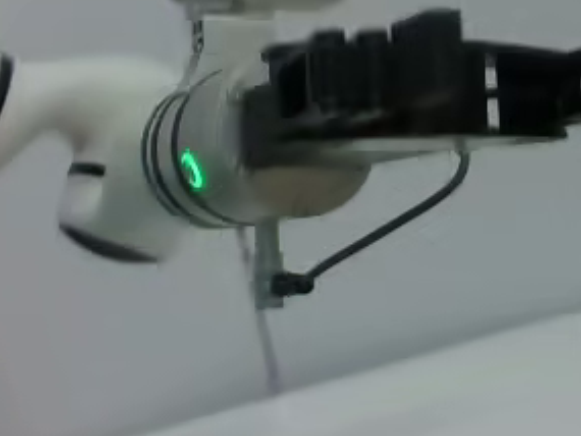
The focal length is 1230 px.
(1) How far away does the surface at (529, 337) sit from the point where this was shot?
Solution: 88.1 centimeters
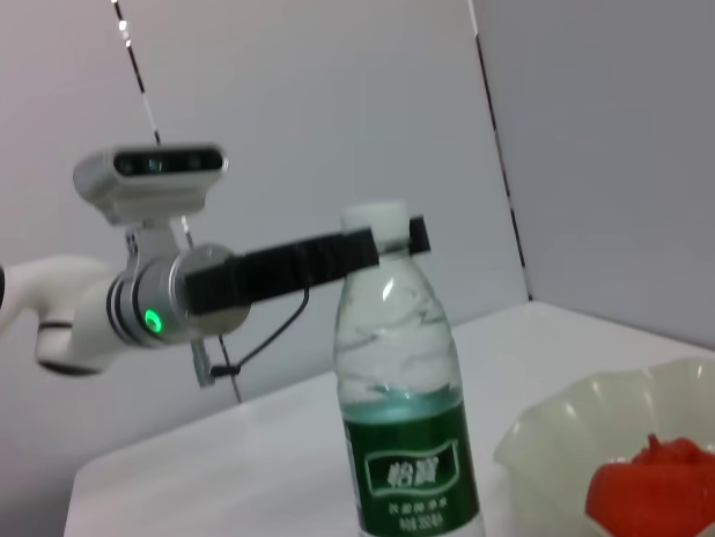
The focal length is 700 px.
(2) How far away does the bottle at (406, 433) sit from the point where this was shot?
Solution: 31.4 centimeters
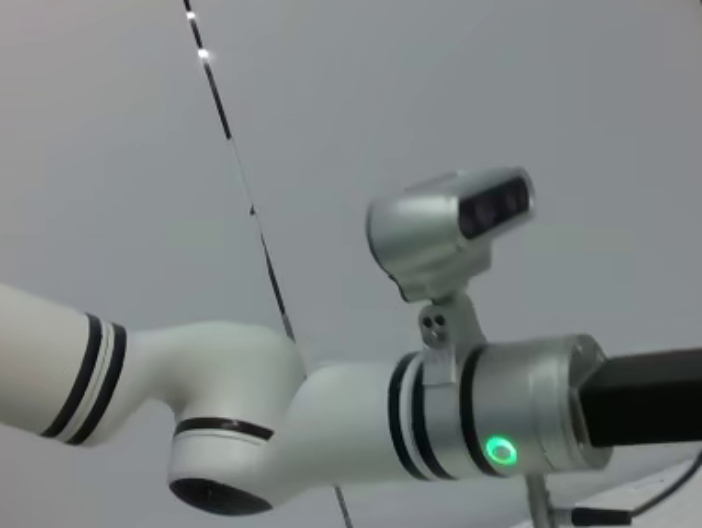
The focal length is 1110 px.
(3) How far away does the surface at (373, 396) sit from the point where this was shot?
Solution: 51.4 centimeters
